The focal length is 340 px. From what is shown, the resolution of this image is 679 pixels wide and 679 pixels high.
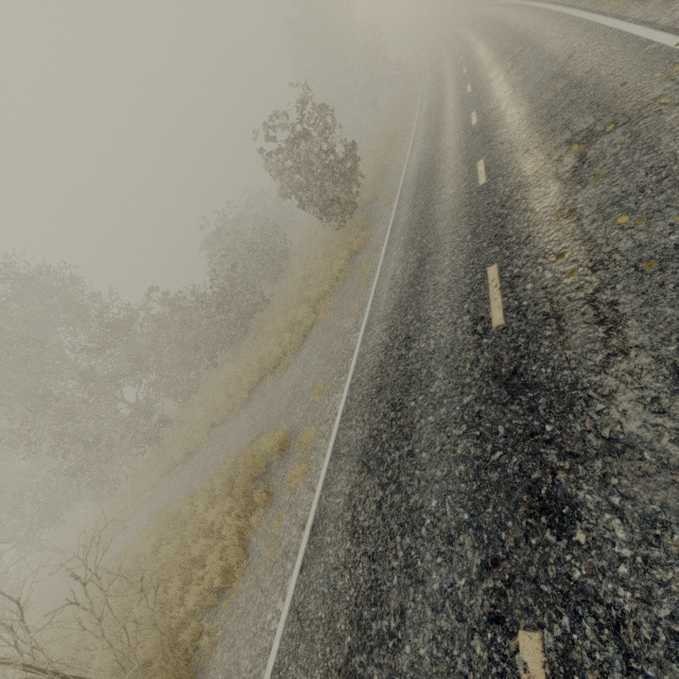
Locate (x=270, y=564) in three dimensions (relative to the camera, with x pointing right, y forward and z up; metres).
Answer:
(-1.26, 6.14, -4.08)

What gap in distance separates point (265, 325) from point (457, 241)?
1259 centimetres

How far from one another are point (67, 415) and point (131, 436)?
120 inches

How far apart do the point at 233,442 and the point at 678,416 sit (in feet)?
39.4

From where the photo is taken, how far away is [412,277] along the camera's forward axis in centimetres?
820

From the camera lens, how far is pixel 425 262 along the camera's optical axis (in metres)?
8.06

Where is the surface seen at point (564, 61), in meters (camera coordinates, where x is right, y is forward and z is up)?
(6.02, 9.07, 7.44)

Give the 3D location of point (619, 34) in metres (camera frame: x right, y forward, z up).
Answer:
(6.39, 7.76, 6.97)

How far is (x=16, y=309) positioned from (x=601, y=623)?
73.3ft

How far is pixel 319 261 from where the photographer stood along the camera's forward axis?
56.9ft

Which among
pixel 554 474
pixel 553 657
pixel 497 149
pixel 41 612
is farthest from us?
pixel 41 612

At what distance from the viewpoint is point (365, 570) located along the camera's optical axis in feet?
13.8

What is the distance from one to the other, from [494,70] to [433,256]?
37.8 feet

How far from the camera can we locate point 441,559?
3.53 metres

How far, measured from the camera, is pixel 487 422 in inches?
161

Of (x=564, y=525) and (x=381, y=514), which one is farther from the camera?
(x=381, y=514)

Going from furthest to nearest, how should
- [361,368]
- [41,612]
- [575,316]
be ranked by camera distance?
[41,612]
[361,368]
[575,316]

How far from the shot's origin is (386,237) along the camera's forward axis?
1193 cm

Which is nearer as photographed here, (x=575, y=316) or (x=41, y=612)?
(x=575, y=316)

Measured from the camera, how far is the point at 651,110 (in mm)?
5305

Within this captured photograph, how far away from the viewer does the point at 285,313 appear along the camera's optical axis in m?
17.4

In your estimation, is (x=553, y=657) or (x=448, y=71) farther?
(x=448, y=71)
